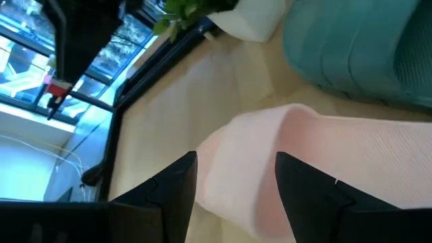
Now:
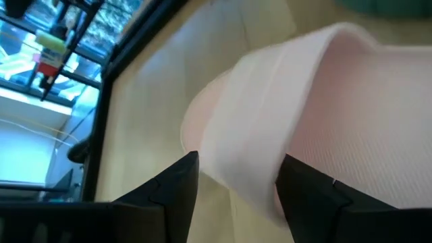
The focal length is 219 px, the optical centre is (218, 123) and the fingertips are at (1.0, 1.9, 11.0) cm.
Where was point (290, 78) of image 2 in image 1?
[260, 141]
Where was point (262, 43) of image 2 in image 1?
[249, 98]
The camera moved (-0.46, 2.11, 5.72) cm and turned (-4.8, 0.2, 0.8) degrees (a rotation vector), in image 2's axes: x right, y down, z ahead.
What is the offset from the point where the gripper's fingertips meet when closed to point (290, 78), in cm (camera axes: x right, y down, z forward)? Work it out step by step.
In image 1: (260, 141)
Lens distortion: small
Corrected for the turn = (260, 141) rotated by (4.8, -0.2, -0.8) degrees = (259, 122)
Parallax in y = 122 - 78 = 44 px
Pixels from centre = 122 - 123 = -1 px
Depth = (focal length × move down - pixels from centre × move ahead) / parallax = (219 × 2.11 - (-1) × 5.72) / 44 = (462.09 - (-5.72)) / 44 = 467.81 / 44 = 10.6 cm
Right of the camera = (x - centre x) × depth / focal length = (290 - 218) × 10.6 / 219 = 3.5 cm
Down from the camera = (y - centre y) × depth / focal length = (78 - 123) × 10.6 / 219 = -2.2 cm
Offset = (right, down, depth) - fingertips = (3.5, -2.2, 10.6) - (1.0, 1.9, 11.0) = (2.5, -4.1, -0.4) cm
Would closing now pinch that exact spot? no
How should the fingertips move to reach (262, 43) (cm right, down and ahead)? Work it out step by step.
In image 1: (249, 98)
Lens distortion: small
Corrected for the turn = (249, 98) rotated by (4.8, -0.2, -0.8) degrees = (248, 79)
Parallax in y = 79 - 43 = 36 px
Pixels from centre = 79 - 123 = -44 px
Depth = (focal length × move down - pixels from centre × move ahead) / parallax = (219 × 2.11 - (-44) × 5.72) / 36 = (462.09 - (-251.68)) / 36 = 713.77 / 36 = 19.8 cm
Right of the camera = (x - centre x) × depth / focal length = (262 - 218) × 19.8 / 219 = 4.0 cm
Down from the camera = (y - centre y) × depth / focal length = (43 - 123) × 19.8 / 219 = -7.2 cm
Offset = (right, down, depth) - fingertips = (4.0, -7.2, 19.8) - (1.0, 1.9, 11.0) = (3.0, -9.1, 8.8) cm
Would closing now pinch that exact spot? no
